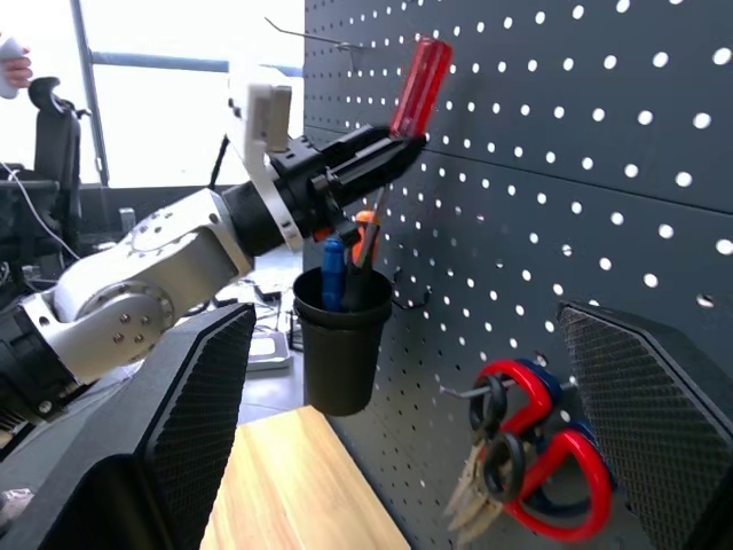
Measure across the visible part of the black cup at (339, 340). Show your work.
Actual size ≈ 6.2 cm
Opposite edges: (302, 343), (380, 338)
Size in pixels = √((380 - 302)² + (343 - 338)²) = 78 px
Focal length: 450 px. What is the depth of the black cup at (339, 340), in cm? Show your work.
Depth = focal length · actual size / size in pixels = 450 · 6.2 / 78 = 35.8 cm
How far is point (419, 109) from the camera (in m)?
0.274
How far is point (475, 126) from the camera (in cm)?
28.2
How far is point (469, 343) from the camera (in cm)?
31.7
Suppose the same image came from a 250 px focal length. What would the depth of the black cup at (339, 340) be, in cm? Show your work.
Depth = focal length · actual size / size in pixels = 250 · 6.2 / 78 = 19.9 cm
